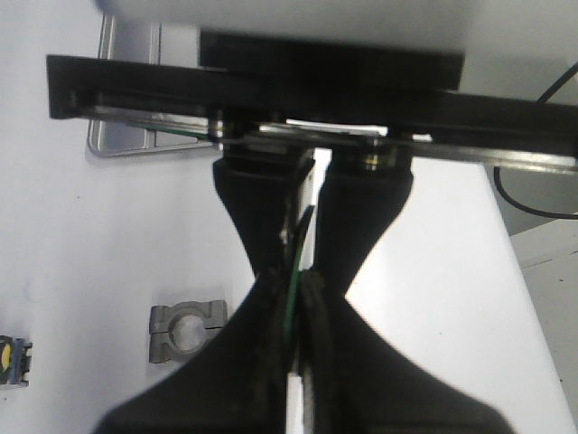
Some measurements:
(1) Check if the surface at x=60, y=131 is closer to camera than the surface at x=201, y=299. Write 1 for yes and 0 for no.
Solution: 0
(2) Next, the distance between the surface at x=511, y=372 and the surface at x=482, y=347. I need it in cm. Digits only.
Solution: 2
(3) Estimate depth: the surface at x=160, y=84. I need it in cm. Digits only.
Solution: 12
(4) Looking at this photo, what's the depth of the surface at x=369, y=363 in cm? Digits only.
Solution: 7
